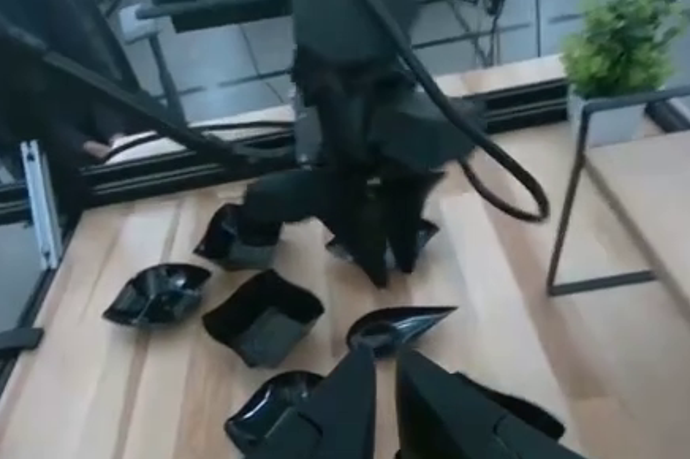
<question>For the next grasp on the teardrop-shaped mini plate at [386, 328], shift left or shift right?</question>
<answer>Right.</answer>
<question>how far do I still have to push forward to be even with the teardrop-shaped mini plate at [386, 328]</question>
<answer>Approx. 30.3 centimeters.</answer>
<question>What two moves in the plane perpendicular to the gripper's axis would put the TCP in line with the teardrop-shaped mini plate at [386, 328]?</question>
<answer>3.3 centimeters to the right, then 13.7 centimeters down.</answer>
